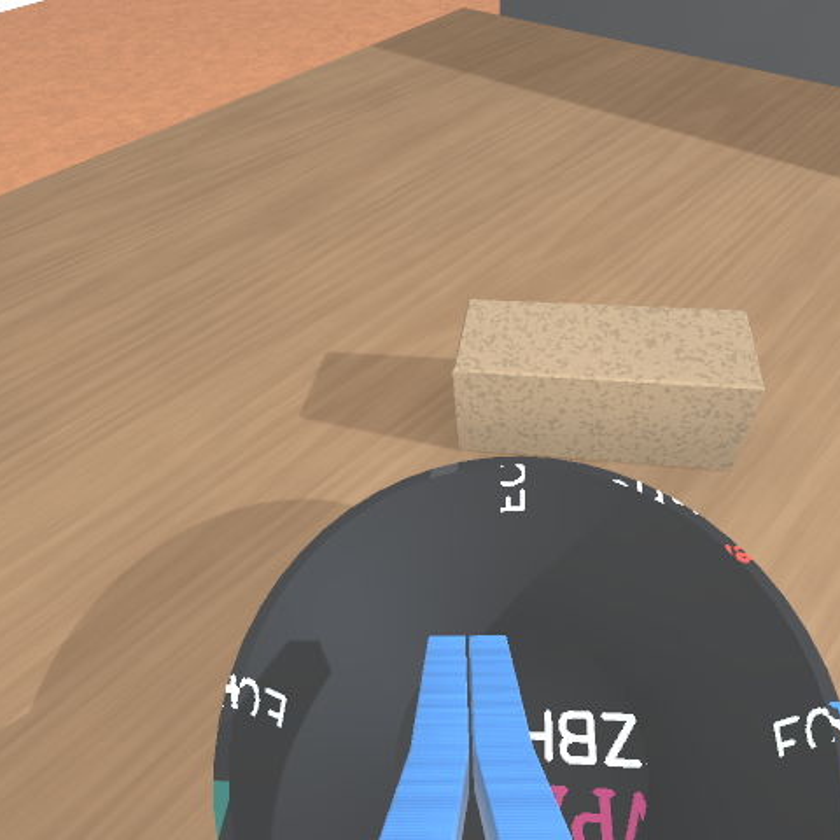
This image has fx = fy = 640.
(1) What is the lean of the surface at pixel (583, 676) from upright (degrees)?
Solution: 90°
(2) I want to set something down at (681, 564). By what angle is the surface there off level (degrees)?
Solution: 60°
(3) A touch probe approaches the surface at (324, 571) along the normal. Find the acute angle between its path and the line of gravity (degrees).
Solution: 63°
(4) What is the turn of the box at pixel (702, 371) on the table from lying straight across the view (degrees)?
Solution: 11°
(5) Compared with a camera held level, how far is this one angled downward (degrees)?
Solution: 47°
